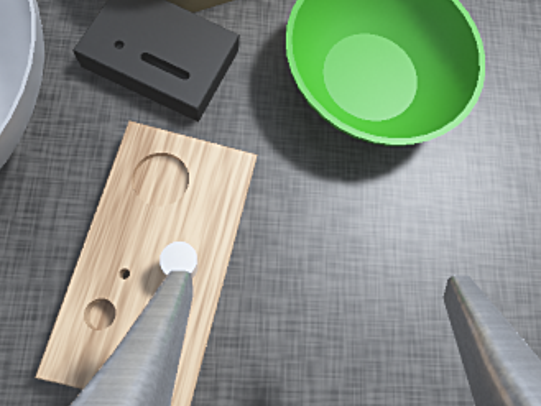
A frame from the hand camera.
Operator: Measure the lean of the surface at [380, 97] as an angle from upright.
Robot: 90 degrees.
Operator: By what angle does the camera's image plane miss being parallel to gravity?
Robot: 75 degrees.
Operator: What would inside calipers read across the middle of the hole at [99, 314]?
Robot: 1.3 cm.
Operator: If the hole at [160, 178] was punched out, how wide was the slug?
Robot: 2.6 cm.
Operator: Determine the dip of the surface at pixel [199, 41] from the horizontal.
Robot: 0 degrees.
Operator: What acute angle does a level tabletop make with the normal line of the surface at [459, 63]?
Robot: 29 degrees.
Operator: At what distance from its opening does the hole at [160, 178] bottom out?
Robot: 0.4 cm.
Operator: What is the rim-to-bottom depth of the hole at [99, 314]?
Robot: 1.0 cm.
